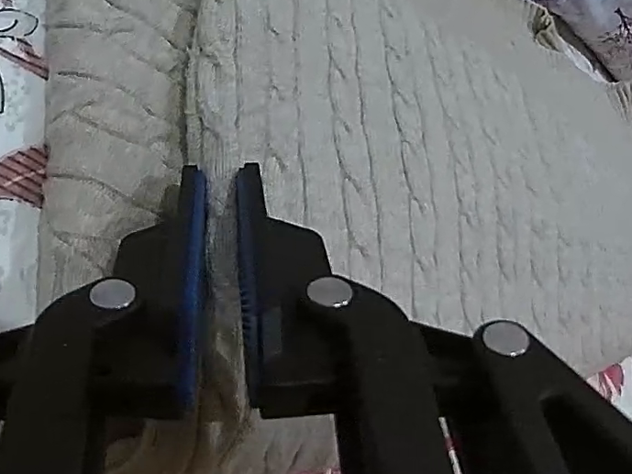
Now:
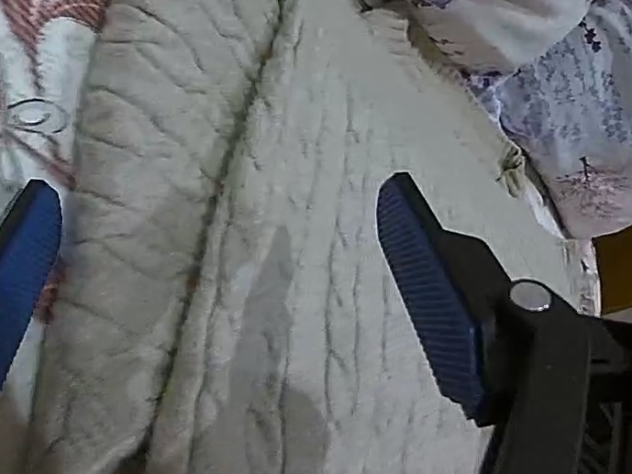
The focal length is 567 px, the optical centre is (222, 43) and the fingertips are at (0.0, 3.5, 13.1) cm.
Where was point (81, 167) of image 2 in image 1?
[50, 56]
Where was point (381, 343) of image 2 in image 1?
[402, 171]
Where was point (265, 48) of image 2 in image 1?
out of view
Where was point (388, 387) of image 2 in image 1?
[421, 218]
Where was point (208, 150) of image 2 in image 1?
[173, 24]
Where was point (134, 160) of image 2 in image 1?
[94, 37]
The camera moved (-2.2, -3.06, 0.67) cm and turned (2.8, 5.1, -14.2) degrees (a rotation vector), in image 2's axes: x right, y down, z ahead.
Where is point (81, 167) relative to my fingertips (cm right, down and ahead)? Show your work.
Match in image 1: (50, 56)
Lens distortion: small
With the camera's turn undone = (50, 56) rotated by (-2.8, -5.1, 14.2) degrees = (-8, 34)
Shift in y = 34 - 167 = -133 px
Pixels from centre = 34 - 43 = -9 px
Depth = (focal length * move down - pixels from centre * move ahead) / shift = (567 * (-3.06) - (-9) * 0.67) / (-133) = (-1735.02 - (-6.03)) / (-133) = -1728.99 / (-133) = 13.0 cm
Right of the camera: about -3.4 cm
Down from the camera: about 3.0 cm
From the fingertips = (right, down, depth) - fingertips = (-3.4, 3.0, 13.0) - (0.0, 3.5, 13.1) = (-3.4, -0.5, -0.1) cm
Between the fingers? maybe
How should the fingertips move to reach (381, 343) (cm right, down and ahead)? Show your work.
Match in image 1: (402, 171)
Lens distortion: too large to triangulate
Depth: about 15.9 cm
Right of the camera: about 5.1 cm
Down from the camera: about 9.7 cm
From the fingertips = (right, down, depth) - fingertips = (5.1, 9.7, 15.9) - (0.0, 3.5, 13.1) = (5.1, 6.2, 2.8) cm
Between the fingers? no
